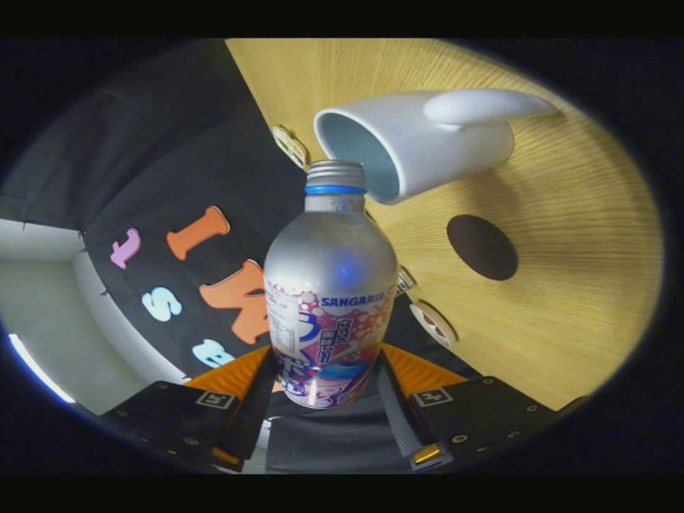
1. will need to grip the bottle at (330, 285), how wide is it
Approx. 5.9 centimetres
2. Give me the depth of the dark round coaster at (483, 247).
Approx. 19.6 centimetres
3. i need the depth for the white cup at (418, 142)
Approx. 7.3 centimetres
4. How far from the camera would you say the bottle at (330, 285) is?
Approx. 8.8 centimetres
